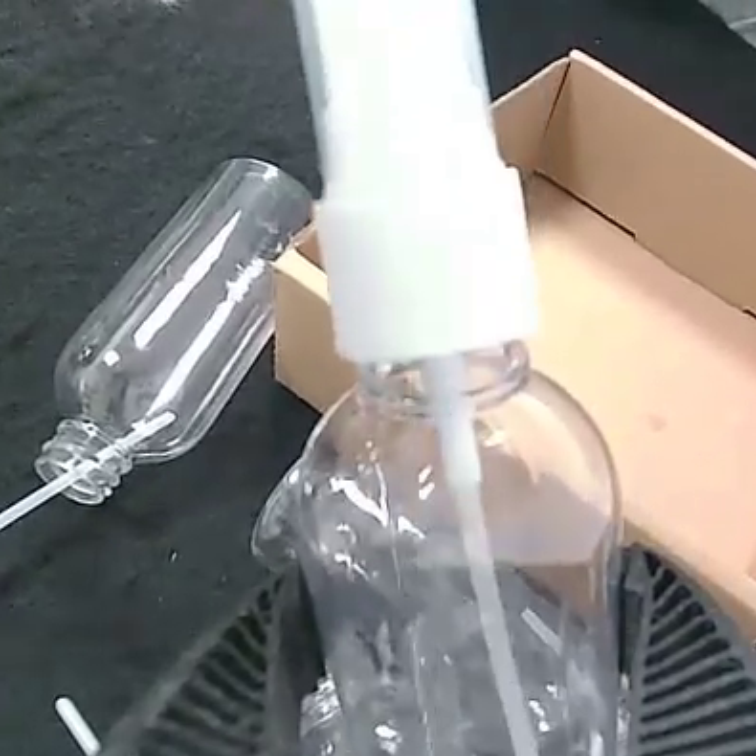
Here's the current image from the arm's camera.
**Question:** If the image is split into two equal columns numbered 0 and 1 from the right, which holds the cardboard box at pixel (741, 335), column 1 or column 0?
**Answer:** Column 0

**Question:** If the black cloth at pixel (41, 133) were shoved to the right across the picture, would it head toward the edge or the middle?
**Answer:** The middle

